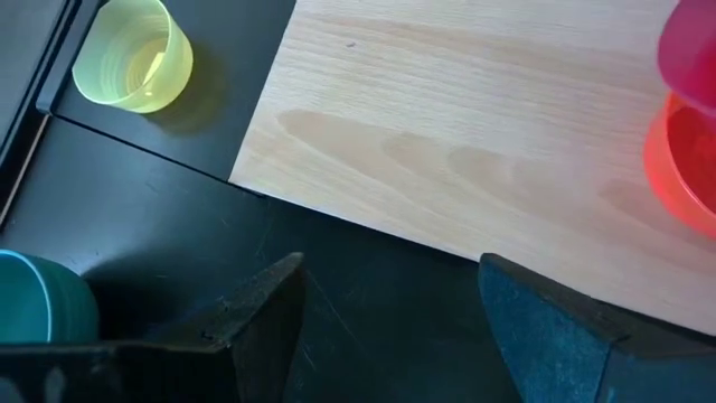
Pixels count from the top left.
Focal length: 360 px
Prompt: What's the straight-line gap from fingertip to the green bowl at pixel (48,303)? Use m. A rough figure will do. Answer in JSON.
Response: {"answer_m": 0.32}

